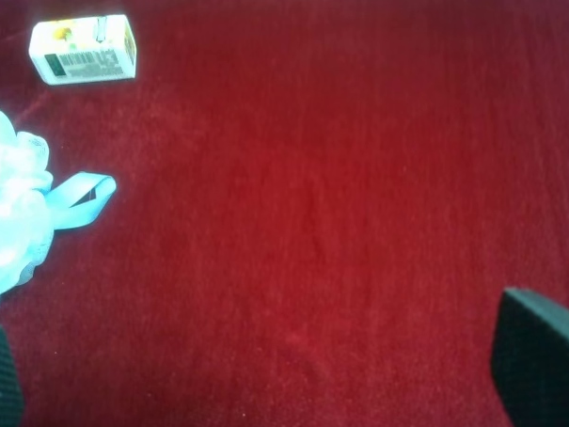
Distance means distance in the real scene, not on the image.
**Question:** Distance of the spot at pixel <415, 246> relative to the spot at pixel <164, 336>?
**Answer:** 184 mm

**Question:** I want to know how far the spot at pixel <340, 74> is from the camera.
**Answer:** Depth: 507 mm.

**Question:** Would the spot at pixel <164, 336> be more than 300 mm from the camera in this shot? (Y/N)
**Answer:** Y

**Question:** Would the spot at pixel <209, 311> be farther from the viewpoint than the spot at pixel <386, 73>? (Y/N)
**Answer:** N

